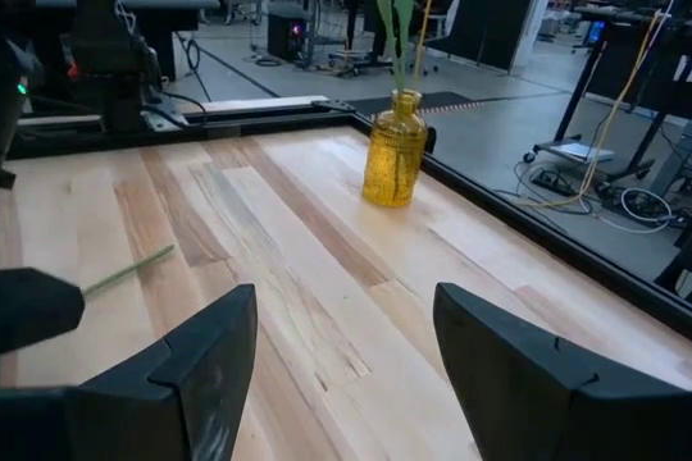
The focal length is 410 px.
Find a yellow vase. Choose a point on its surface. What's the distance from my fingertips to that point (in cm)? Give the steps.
Where the fingertips would meet: at (348, 302), depth ≈ 10.9 cm
Yellow vase: at (400, 127), depth ≈ 46.5 cm
Ahead = object depth - fingertip depth = 46.5 - 10.9 = 35.6 cm
Right of the fingertips ≈ 9.4 cm
Down from the fingertips ≈ -13.8 cm
Total distance = √(ahead² + right² + down²) = √(35.6² + 9.4² + (-13.8)²) = 39.3 cm
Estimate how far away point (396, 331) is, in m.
0.332
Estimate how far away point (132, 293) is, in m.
0.340
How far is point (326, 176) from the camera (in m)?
0.557
